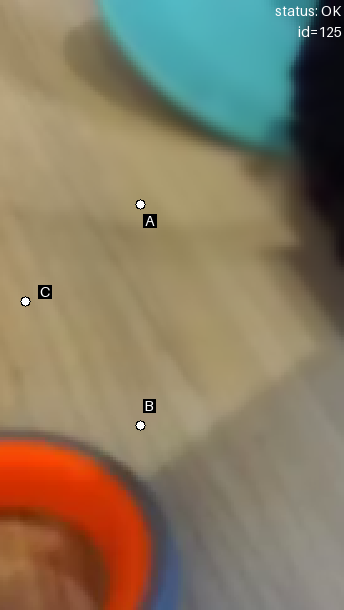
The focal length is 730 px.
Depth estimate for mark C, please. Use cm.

13.3

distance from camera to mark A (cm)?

16.5

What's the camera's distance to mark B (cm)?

11.6

